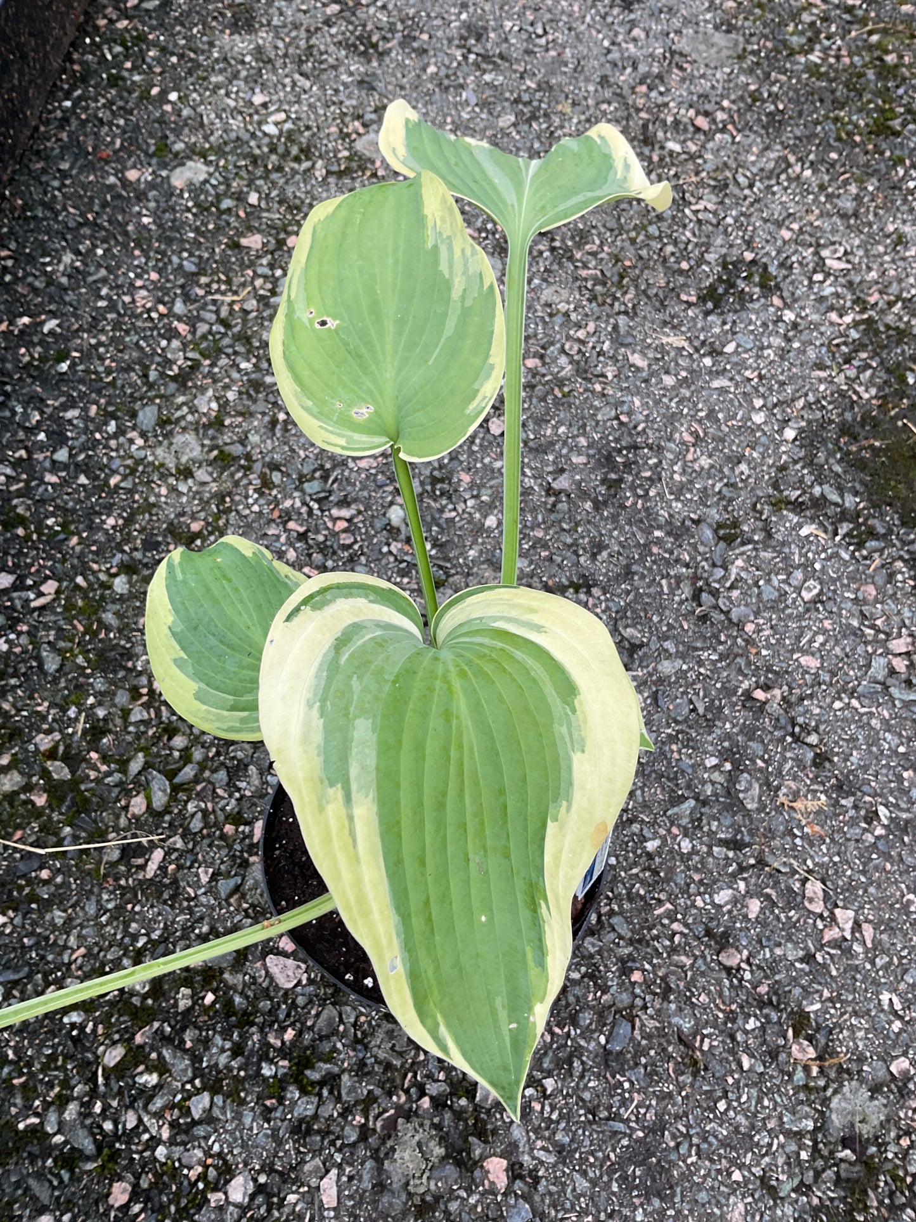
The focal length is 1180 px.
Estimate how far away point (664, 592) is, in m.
0.742
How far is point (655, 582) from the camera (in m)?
0.744
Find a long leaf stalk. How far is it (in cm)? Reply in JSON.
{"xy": [513, 406], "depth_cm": 53.2}
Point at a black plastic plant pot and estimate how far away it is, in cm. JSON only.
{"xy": [330, 929], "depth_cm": 60.5}
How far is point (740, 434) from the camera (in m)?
0.794
